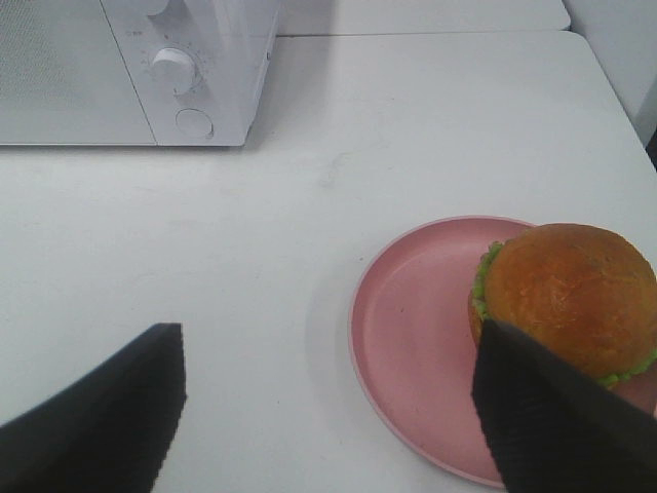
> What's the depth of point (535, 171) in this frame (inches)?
20.0
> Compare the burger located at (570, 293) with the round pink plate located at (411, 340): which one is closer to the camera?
burger
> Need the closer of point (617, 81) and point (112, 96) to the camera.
point (112, 96)
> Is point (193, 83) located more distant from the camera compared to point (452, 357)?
Yes.
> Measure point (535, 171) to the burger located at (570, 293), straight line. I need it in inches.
9.4
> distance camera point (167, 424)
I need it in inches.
4.3
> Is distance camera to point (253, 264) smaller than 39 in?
Yes.
